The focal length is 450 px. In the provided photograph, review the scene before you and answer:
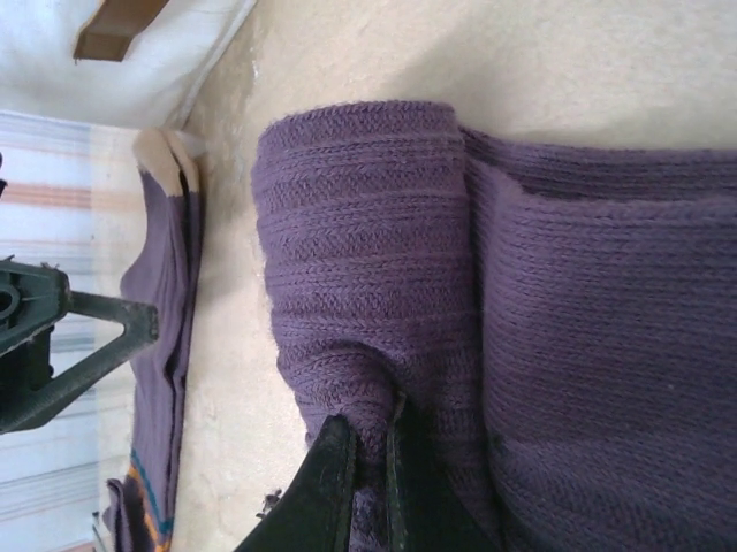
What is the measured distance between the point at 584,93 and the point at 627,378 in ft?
0.172

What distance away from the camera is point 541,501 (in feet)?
0.262

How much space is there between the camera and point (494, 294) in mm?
86

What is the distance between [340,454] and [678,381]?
53mm

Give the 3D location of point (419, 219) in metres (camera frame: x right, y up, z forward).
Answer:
(0.010, 0.010, 0.087)

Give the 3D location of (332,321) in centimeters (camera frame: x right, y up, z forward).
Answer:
(-0.6, -0.9, 8.7)

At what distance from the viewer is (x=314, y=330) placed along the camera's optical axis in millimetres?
89

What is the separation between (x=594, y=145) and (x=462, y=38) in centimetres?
4.5

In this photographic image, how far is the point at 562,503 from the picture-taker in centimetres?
7.8

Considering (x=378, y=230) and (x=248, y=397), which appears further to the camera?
(x=248, y=397)

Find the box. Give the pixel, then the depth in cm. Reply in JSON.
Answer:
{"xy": [173, 69], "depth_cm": 23.1}

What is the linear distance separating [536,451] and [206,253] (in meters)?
0.215

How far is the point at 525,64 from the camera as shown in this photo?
0.310 feet

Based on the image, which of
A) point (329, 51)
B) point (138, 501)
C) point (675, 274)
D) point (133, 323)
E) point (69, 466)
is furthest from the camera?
point (69, 466)

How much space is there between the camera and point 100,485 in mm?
614

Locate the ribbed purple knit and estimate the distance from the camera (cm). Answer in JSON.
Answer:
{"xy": [357, 253], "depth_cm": 8.5}

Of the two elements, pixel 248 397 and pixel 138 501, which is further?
pixel 138 501

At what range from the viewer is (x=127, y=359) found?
0.192m

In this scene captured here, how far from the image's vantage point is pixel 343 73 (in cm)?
14.7
